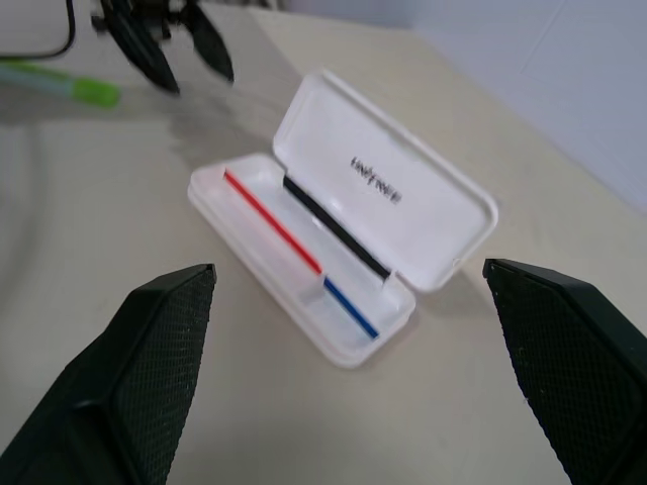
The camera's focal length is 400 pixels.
**Give the depth of the spot at (335, 90) relative to the camera. Use centimetres. No need to be exact.**
32

**Give the depth of the spot at (567, 363) relative to the camera. Use centimetres. No need to be exact.**
7

**Give the depth of the spot at (312, 364) relative to the camera. Use centimetres. No need to be exact.**
26

**Give the depth of the spot at (279, 250) relative to the camera. Use centimetres. No need to be exact.**
32

**Give the depth of the spot at (166, 64) relative to the camera. Use centimetres. No need to be exact.**
30

**Give the depth of the spot at (595, 175) relative to the camera. Use centimetres. No need to be exact.**
62

**What's the z-distance of the spot at (337, 356) from the camera (centimetres)? No need to be exact.**
27

**How far is the spot at (166, 64) away from the spot at (595, 175) (centimetres)? No need to be exact.**
64

